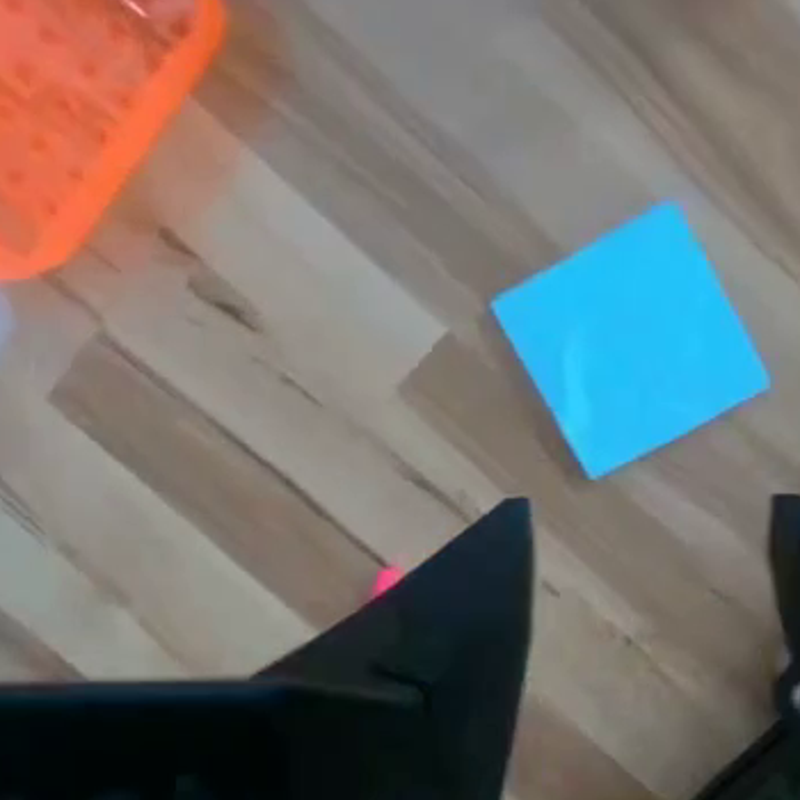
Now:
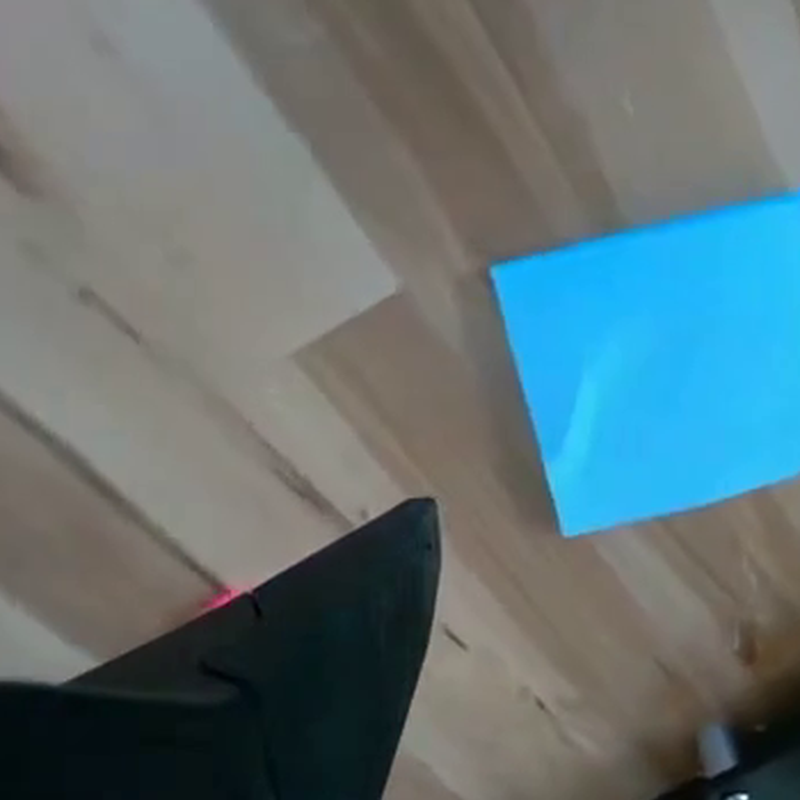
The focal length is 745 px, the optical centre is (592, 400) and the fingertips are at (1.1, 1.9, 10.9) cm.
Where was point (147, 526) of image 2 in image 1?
[338, 527]
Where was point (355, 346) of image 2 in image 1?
[429, 375]
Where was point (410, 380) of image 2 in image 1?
[466, 391]
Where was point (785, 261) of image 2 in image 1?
[672, 247]
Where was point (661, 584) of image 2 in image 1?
[678, 508]
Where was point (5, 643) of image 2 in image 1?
[272, 626]
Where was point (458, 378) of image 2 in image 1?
[494, 382]
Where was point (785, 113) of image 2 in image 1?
[638, 158]
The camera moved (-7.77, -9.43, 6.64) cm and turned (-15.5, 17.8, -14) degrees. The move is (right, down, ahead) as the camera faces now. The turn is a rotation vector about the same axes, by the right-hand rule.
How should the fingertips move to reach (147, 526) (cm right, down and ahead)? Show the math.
Same point in image 1: (338, 527)
Lens distortion: small
Without the rotation = (338, 527) rotated by (15.5, -17.8, 14) degrees = (36, 219)
Disparity in y = 219 - 526 = -307 px
Pixels from centre = 219 - 400 = -181 px
Depth = (focal length * move down - pixels from centre * move ahead) / disparity = (745 * (-9.43) - (-181) * 6.64) / (-307) = (-7025.35 - (-1201.84)) / (-307) = -5823.51 / (-307) = 19.0 cm
Right of the camera ~ -11.5 cm
Down from the camera ~ 3.3 cm
From the fingertips = (right, down, depth) - fingertips = (-11.5, 3.3, 19.0) - (1.1, 1.9, 10.9) = (-12.6, 1.4, 8.1) cm
Would the fingertips close on that exact spot? no
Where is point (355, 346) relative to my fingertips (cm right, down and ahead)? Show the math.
Same point in image 1: (429, 375)
Lens distortion: small
Without the rotation = (429, 375) rotated by (15.5, -17.8, 14) degrees = (183, 69)
Disparity in y = 69 - 346 = -277 px
Pixels from centre = 69 - 400 = -331 px
Depth = (focal length * move down - pixels from centre * move ahead) / disparity = (745 * (-9.43) - (-331) * 6.64) / (-277) = (-7025.35 - (-2197.84)) / (-277) = -4827.51 / (-277) = 17.4 cm
Right of the camera = (x - centre x) * depth / focal length = (355 - 592) * 17.4 / 745 = -5.5 cm
Down from the camera = (y - centre y) * depth / focal length = (346 - 400) * 17.4 / 745 = -1.3 cm
From the fingertips = (right, down, depth) - fingertips = (-5.5, -1.3, 17.4) - (1.1, 1.9, 10.9) = (-6.6, -3.2, 6.5) cm
Would the fingertips close on that exact spot? no
